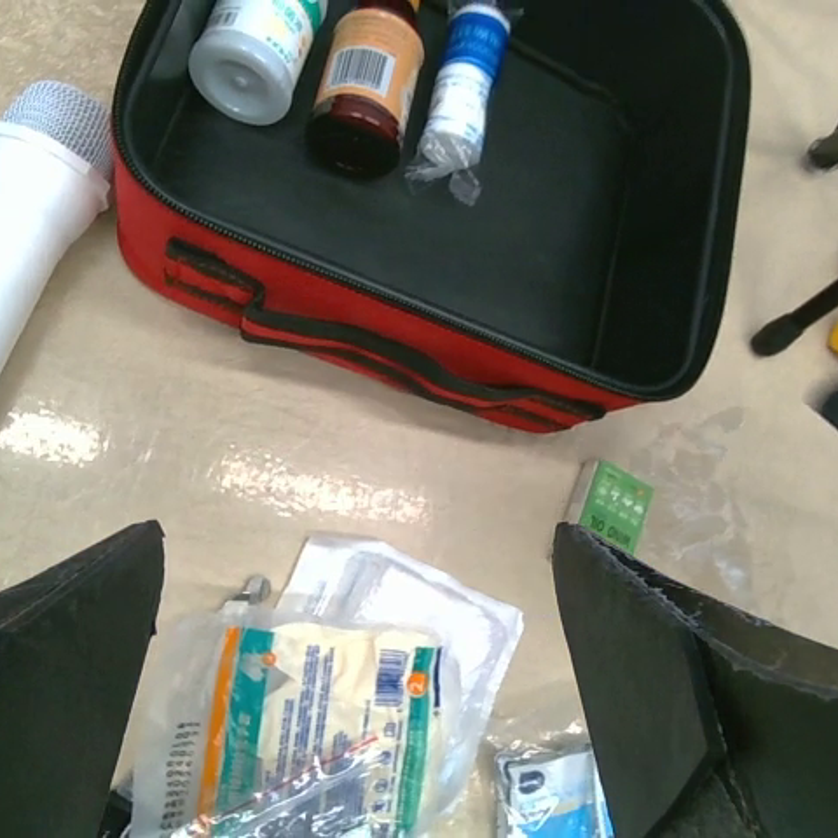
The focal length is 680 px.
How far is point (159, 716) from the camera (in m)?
0.27
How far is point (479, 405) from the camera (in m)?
0.32
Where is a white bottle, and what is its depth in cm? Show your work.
Position in the image: (248, 56)
Endpoints: (205, 31), (301, 67)
Apparent size = √((301 − 205)² + (67 − 31)²) = 103 px
True size ≈ 4.2 cm
Distance from the camera = focal length × true size / apparent size = 680 × 4.2 / 103 = 27.7 cm
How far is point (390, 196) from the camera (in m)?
0.34
